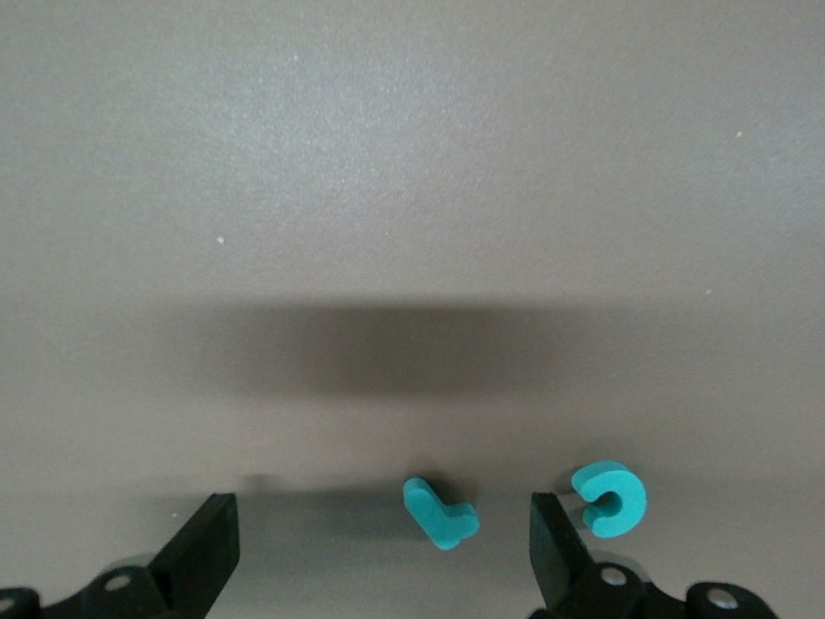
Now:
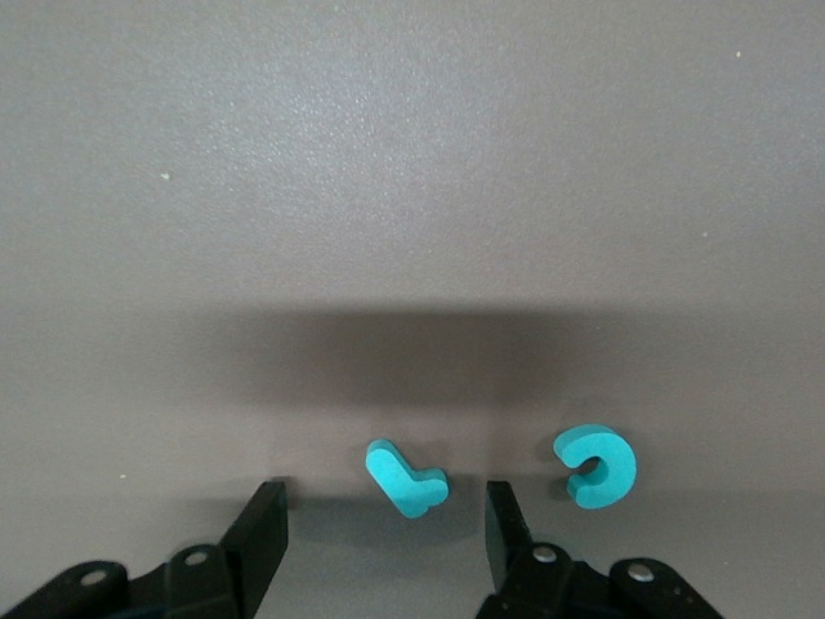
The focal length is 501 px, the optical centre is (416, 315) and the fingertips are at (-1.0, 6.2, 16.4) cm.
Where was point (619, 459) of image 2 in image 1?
[631, 493]
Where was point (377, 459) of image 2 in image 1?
[413, 498]
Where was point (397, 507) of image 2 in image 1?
[431, 539]
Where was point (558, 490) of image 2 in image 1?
[576, 519]
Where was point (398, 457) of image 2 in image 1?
[433, 494]
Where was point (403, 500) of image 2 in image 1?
[437, 534]
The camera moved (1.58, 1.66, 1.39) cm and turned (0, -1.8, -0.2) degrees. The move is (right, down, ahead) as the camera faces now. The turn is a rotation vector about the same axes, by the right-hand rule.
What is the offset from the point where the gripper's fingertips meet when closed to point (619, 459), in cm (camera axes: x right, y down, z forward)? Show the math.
Match in image 1: (631, 493)
Lens distortion: small
Corrected for the turn = (631, 493) rotated by (0, 1.8, 0.2) degrees = (649, 496)
Shift in y = 496 - 459 = 37 px
Pixels from centre = 496 - 315 = 181 px
Depth = (focal length * move down - pixels from centre * move ahead) / shift = (501 * 1.66 - 181 * 1.39) / 37 = (831.66 - 251.59) / 37 = 580.07 / 37 = 15.7 cm
Right of the camera = (x - centre x) * depth / focal length = (619 - 416) * 15.7 / 501 = 6.4 cm
Down from the camera = (y - centre y) * depth / focal length = (459 - 315) * 15.7 / 501 = 4.5 cm
From the fingertips = (right, down, depth) - fingertips = (6.4, 4.5, 15.7) - (-1.0, 6.2, 16.4) = (7.4, -1.7, -0.7) cm
If I closed now, would that point be between the fingertips? no
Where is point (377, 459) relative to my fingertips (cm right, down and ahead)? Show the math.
Match in image 1: (413, 498)
Lens distortion: small
Corrected for the turn = (413, 498) rotated by (0, 1.8, 0.2) degrees = (428, 498)
Shift in x = 428 - 377 = 51 px
Pixels from centre = 428 - 416 = 12 px
Depth = (focal length * move right - pixels from centre * move ahead) / shift = (501 * 1.58 - 12 * 1.39) / 51 = (791.58 - 16.68) / 51 = 774.9 / 51 = 15.2 cm
Right of the camera = (x - centre x) * depth / focal length = (377 - 416) * 15.2 / 501 = -1.2 cm
Down from the camera = (y - centre y) * depth / focal length = (459 - 315) * 15.2 / 501 = 4.4 cm
From the fingertips = (right, down, depth) - fingertips = (-1.2, 4.4, 15.2) - (-1.0, 6.2, 16.4) = (-0.2, -1.8, -1.2) cm
If I closed now, would that point be between the fingertips? no
